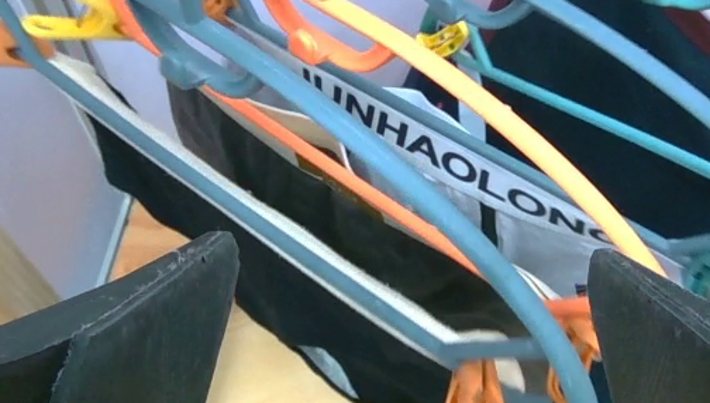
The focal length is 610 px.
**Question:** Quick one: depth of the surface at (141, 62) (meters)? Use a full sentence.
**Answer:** From the viewpoint of this photo, the surface at (141, 62) is 0.659 meters away.

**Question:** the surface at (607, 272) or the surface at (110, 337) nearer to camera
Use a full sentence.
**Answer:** From the camera's viewpoint, the closer of the surface at (607, 272) and the surface at (110, 337) is the surface at (110, 337).

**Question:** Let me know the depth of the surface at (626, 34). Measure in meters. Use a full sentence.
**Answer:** Measured from the camera, the surface at (626, 34) is 0.380 meters away.

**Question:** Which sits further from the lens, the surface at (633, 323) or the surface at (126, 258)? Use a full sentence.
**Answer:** As for the surface at (126, 258) and the surface at (633, 323), the farther away is the surface at (126, 258).

